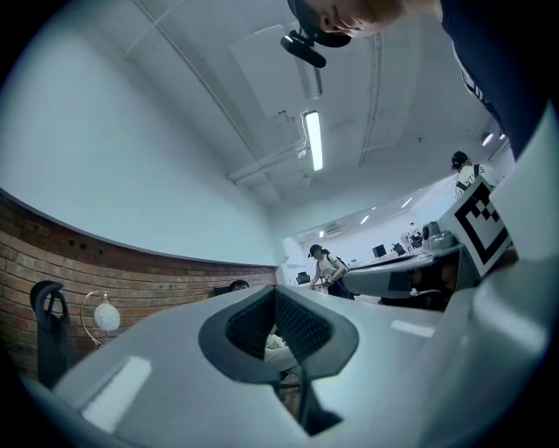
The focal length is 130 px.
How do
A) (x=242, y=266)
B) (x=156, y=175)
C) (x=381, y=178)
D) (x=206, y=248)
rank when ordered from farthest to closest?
(x=381, y=178) > (x=242, y=266) > (x=206, y=248) > (x=156, y=175)

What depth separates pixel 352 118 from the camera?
1.977 m

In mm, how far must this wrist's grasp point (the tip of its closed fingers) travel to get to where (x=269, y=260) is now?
2655

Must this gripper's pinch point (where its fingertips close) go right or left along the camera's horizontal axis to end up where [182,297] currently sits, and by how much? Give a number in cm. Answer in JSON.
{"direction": "left", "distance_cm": 79.0}

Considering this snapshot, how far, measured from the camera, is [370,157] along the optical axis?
3.232 m

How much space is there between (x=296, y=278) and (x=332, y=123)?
4626mm

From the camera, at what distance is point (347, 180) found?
130.41 inches

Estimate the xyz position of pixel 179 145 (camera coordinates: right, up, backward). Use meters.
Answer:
(-1.050, 0.833, -1.128)

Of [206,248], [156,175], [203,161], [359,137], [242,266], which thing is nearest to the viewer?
[156,175]

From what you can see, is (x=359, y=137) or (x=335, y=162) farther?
(x=335, y=162)

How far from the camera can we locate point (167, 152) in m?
0.961

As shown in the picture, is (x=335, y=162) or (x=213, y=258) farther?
(x=335, y=162)

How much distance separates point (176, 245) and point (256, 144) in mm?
2050

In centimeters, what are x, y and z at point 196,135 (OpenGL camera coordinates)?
(-108.3, 119.2, -145.7)

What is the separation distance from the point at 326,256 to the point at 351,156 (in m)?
2.732

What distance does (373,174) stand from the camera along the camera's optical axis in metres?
3.125

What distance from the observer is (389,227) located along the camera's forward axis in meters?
4.966

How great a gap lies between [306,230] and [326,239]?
3003 mm

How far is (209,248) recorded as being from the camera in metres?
1.230

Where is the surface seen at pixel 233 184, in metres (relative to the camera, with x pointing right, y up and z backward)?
(-0.730, 0.654, -2.166)

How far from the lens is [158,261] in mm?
799

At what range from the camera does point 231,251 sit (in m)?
1.573

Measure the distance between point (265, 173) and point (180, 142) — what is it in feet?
5.782

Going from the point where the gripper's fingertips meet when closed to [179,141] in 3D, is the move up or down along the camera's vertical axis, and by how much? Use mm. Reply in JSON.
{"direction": "up", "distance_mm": 949}

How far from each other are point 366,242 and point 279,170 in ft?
16.689

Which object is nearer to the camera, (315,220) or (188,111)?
(188,111)

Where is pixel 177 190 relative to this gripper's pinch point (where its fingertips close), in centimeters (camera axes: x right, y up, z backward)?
(-90.8, 34.5, -92.0)
